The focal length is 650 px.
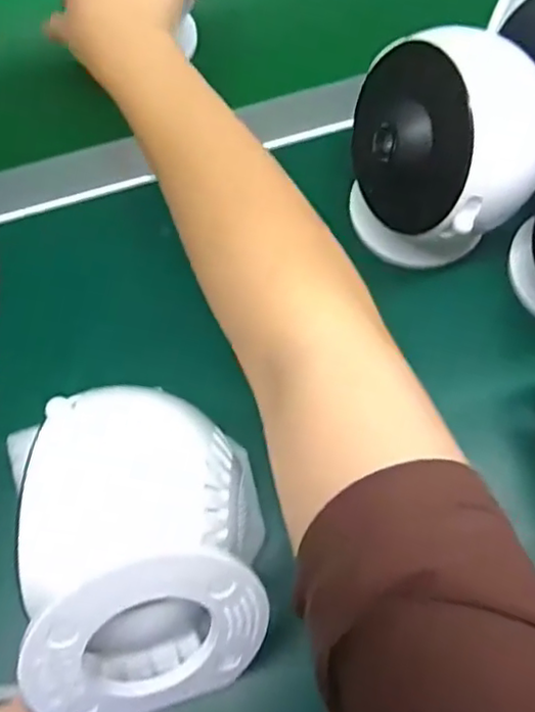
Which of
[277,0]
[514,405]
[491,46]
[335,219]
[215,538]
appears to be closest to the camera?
[215,538]

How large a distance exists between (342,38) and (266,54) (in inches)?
2.65

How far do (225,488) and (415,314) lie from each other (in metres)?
0.204

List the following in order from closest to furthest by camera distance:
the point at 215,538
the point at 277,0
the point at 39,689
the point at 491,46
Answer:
the point at 39,689 → the point at 215,538 → the point at 491,46 → the point at 277,0

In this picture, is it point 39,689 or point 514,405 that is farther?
point 514,405

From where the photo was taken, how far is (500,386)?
39.0 cm

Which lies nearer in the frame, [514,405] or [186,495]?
[186,495]

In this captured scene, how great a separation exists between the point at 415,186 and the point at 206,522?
0.648 feet

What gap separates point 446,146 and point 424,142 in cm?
1.4

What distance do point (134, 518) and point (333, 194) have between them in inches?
10.57

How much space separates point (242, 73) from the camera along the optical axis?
51.0 centimetres

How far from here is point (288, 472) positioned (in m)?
0.218

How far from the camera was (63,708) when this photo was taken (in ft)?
0.750

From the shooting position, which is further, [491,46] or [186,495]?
[491,46]

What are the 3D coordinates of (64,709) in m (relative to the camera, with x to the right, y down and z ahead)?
(-0.070, 0.123, 0.229)

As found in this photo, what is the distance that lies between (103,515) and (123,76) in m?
0.220

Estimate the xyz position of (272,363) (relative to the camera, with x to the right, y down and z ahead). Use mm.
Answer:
(2, 3, 232)

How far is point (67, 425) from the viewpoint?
25.4cm

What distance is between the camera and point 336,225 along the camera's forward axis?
42.8 centimetres

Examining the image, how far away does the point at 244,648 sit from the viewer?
0.807 feet

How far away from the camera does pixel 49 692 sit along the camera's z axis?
221 millimetres

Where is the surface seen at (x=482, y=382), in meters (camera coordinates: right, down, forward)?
(0.131, 0.016, 0.395)

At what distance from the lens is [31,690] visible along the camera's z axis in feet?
0.710
